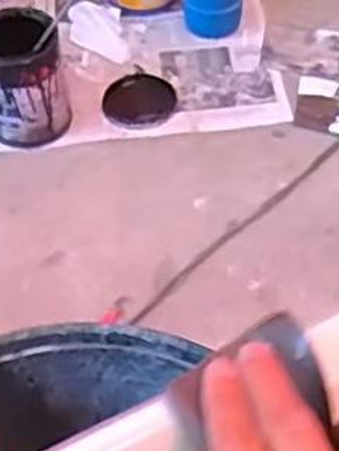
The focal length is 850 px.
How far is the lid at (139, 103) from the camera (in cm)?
109.2
